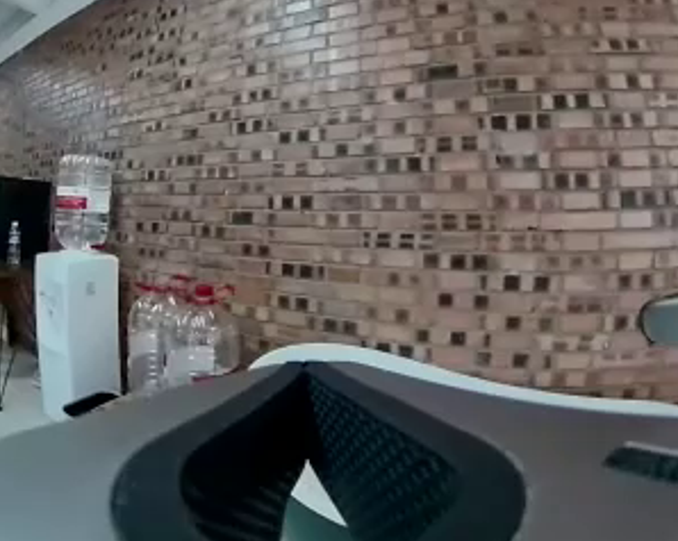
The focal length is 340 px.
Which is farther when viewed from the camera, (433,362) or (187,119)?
(187,119)

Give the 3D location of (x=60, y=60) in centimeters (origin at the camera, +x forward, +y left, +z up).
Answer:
(160.3, 191.7, 135.7)

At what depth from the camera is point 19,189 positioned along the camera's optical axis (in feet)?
4.910

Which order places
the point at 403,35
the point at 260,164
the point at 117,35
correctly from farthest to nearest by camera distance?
the point at 117,35 → the point at 260,164 → the point at 403,35

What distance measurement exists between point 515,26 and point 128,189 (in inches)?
69.81

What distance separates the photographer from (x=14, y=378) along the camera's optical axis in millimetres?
1602

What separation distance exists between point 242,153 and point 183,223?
419 mm

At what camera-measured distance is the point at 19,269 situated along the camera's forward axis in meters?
1.347

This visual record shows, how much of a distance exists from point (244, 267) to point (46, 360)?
1.075m

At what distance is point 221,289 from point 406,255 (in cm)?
64.6

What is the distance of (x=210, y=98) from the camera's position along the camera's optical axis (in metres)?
1.252

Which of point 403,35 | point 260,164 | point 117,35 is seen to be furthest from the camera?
point 117,35

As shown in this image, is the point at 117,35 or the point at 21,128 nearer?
the point at 117,35

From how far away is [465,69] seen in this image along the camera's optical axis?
951 mm

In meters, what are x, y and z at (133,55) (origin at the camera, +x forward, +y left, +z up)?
(1.371, 1.083, 1.094)

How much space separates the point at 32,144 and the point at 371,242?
247.6 cm

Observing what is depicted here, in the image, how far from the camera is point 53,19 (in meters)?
1.618

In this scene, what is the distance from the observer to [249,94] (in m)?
1.194

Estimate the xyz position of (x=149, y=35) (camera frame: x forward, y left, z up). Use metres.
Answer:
(1.320, 0.971, 1.175)

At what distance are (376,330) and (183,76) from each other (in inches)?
53.16

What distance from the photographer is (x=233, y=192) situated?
4.181 ft

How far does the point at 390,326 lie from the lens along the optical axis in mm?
1161

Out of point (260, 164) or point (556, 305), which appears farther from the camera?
point (260, 164)
